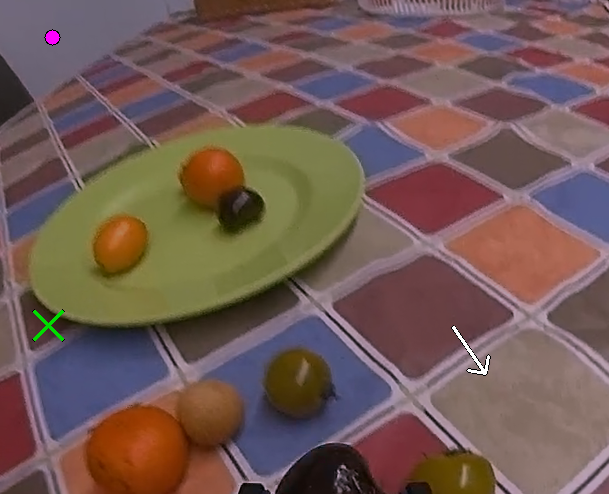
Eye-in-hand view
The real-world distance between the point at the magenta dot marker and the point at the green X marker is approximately 140.0 centimetres.
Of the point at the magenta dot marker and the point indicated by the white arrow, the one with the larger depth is the point at the magenta dot marker.
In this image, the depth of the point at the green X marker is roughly 30.8 centimetres.
